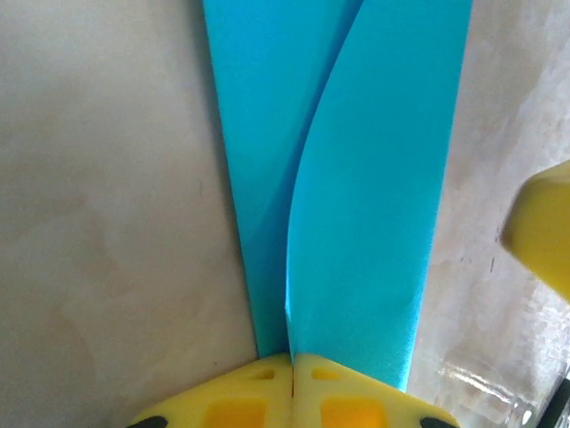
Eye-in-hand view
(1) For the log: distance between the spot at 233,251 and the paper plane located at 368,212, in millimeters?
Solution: Best guess: 31 millimeters.
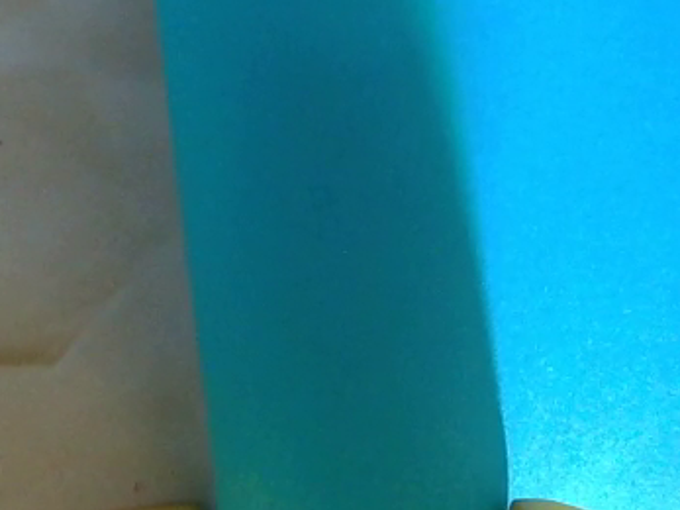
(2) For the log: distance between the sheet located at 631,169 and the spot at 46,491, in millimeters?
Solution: Best guess: 76 millimeters.
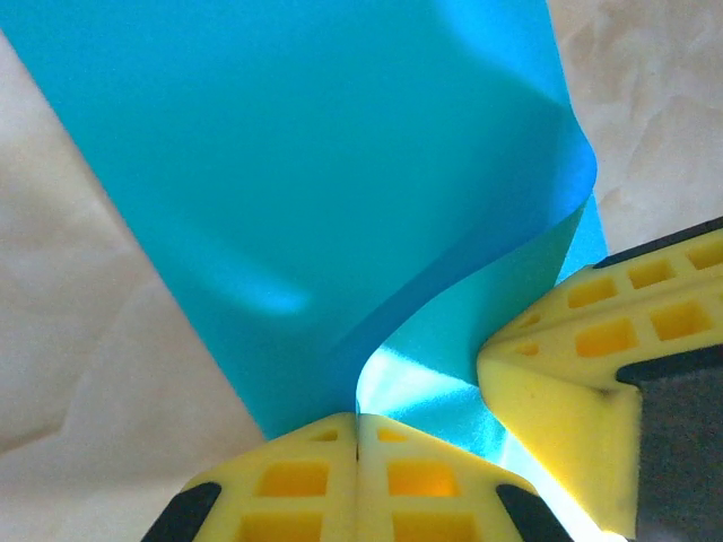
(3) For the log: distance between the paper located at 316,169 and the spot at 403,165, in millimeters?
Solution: Best guess: 18 millimeters.
